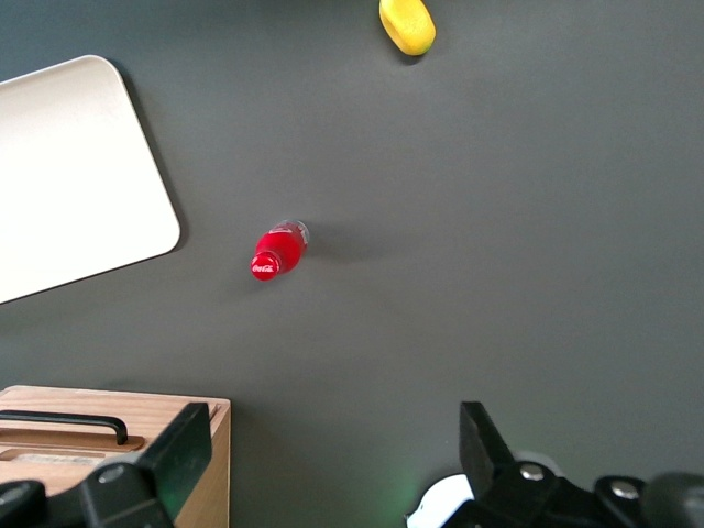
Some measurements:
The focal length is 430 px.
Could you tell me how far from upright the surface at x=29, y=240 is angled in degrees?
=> 88
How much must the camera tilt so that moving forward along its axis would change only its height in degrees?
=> 12
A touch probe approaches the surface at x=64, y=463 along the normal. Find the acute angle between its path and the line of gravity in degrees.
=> 89
